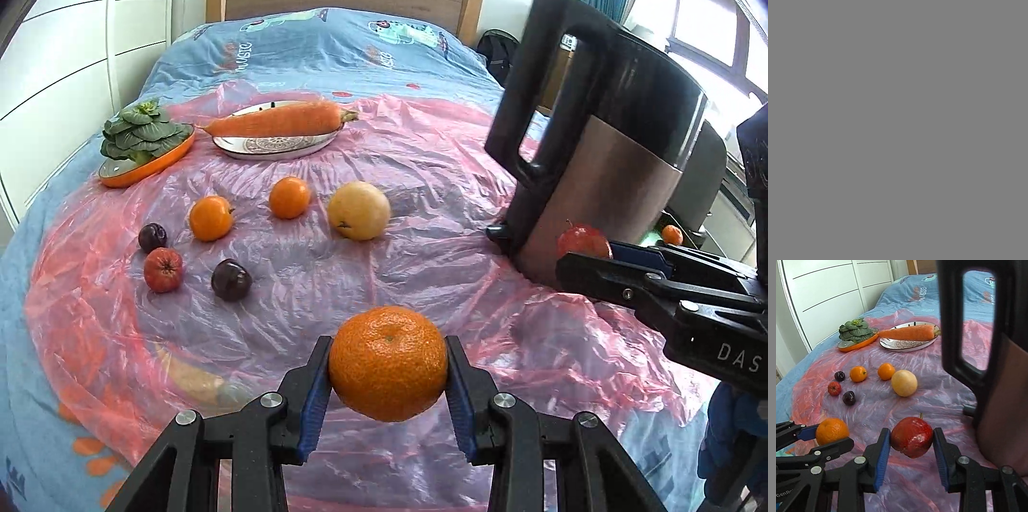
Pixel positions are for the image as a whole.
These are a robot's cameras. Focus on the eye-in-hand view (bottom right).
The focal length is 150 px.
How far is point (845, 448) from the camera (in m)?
0.15
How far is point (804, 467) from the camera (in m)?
0.10
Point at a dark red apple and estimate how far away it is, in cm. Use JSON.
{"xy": [912, 435], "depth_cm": 10.4}
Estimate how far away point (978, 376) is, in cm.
16.1
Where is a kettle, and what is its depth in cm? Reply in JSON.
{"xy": [1024, 375], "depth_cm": 8.6}
